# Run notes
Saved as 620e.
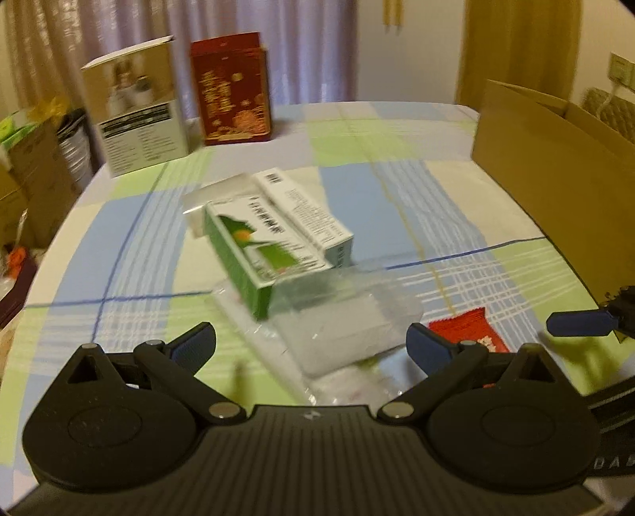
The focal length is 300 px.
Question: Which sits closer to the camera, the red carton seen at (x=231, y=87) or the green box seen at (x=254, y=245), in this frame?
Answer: the green box

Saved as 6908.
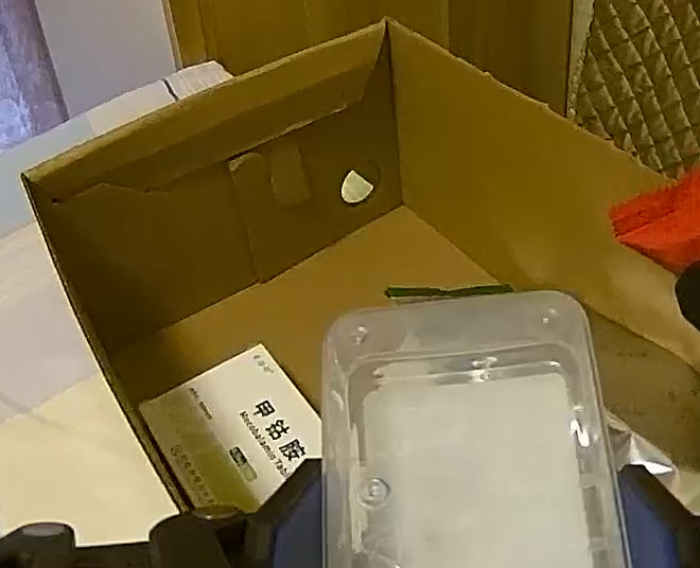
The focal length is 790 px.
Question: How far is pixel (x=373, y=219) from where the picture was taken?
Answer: about 0.488m

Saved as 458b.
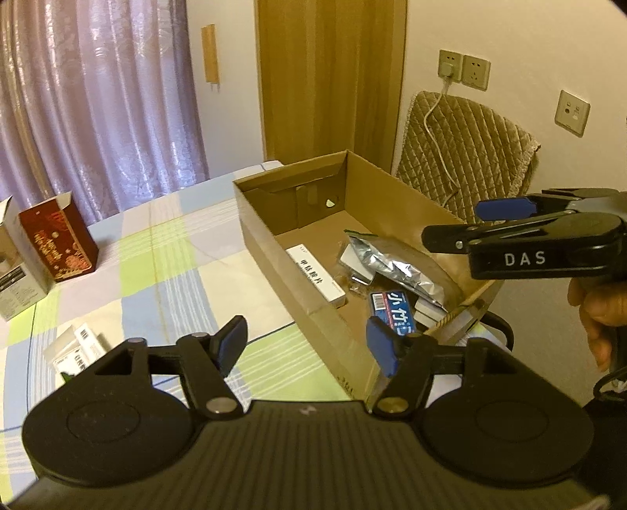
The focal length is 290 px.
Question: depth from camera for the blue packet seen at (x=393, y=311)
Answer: about 0.352m

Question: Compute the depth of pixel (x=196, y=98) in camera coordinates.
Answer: about 1.173m

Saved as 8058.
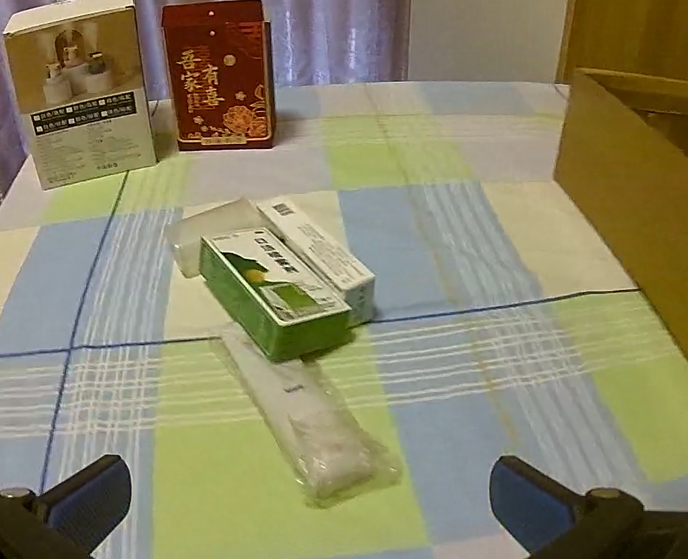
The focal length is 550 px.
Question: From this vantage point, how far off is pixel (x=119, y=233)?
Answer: about 0.465m

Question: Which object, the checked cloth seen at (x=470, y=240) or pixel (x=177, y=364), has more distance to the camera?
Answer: the checked cloth seen at (x=470, y=240)

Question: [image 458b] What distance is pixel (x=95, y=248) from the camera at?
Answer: about 0.467m

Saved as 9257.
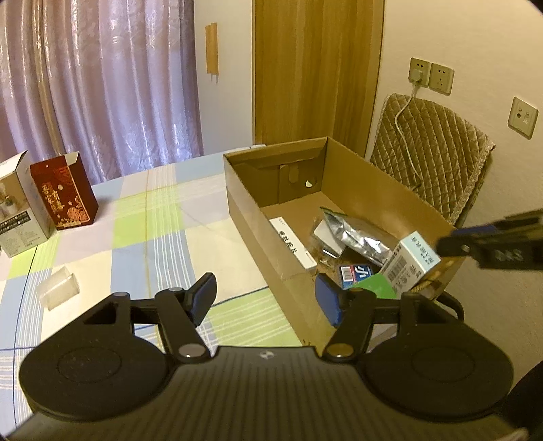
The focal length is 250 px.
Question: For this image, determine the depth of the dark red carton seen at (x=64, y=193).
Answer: about 0.383m

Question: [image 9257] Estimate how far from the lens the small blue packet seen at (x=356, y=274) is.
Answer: about 0.329m

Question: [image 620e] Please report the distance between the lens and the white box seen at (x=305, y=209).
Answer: about 0.231m

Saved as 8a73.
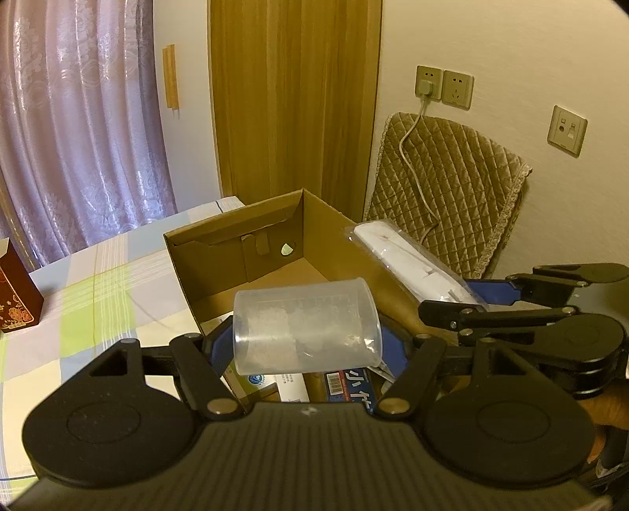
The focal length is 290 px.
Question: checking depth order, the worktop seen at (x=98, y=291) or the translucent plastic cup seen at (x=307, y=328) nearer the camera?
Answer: the translucent plastic cup

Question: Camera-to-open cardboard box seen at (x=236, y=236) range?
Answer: about 0.389m

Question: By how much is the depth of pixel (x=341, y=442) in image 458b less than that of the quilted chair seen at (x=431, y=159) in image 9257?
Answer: 0.587m

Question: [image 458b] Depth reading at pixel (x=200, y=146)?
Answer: about 1.402m

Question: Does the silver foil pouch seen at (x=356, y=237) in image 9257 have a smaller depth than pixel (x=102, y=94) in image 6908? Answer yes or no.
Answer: yes

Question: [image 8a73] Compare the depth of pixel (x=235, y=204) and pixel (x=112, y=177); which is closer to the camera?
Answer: pixel (x=235, y=204)

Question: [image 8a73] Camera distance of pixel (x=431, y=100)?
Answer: about 0.646m

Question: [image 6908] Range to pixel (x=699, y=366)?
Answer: about 0.313m

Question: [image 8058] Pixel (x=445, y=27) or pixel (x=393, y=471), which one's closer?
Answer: pixel (x=393, y=471)

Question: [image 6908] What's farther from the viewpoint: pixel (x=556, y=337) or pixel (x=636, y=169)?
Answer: pixel (x=636, y=169)

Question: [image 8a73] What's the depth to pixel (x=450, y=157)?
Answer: about 0.619m

